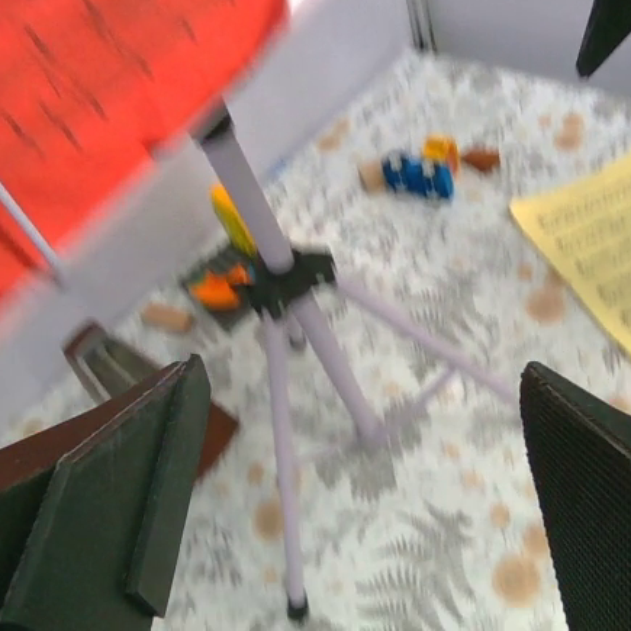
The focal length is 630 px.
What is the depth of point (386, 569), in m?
0.559
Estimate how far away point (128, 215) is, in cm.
78.5
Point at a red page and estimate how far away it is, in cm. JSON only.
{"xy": [77, 36], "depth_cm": 19.3}
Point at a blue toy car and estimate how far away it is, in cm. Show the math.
Position in the image: (414, 174)
Opposite edges: (382, 167), (453, 183)
Size in the image = sqrt((453 - 382)^2 + (183 - 167)^2) = 73 px
Actual size: about 10.1 cm
Depth = focal length * actual size / size in the image = 630 * 10.1 / 73 = 87.2 cm
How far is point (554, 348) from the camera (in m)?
0.658
